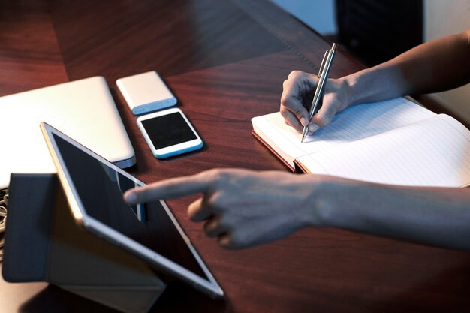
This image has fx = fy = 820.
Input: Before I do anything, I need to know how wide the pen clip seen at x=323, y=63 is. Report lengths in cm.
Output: 0.4 cm
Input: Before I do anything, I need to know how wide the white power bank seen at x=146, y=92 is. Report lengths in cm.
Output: 6.2 cm
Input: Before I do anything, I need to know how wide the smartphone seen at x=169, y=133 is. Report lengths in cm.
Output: 6.7 cm
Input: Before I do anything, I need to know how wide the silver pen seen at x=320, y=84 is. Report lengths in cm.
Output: 0.9 cm
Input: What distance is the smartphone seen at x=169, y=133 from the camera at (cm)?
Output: 103.9 cm
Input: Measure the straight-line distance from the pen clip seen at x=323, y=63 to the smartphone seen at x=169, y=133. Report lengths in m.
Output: 0.214 m
